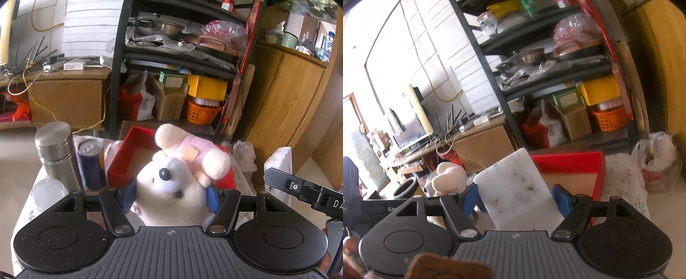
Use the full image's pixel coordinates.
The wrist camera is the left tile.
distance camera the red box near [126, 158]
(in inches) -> 15.6
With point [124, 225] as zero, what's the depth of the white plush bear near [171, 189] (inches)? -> 2.0
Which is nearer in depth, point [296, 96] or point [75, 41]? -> point [296, 96]
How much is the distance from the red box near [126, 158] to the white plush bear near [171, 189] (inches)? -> 12.0
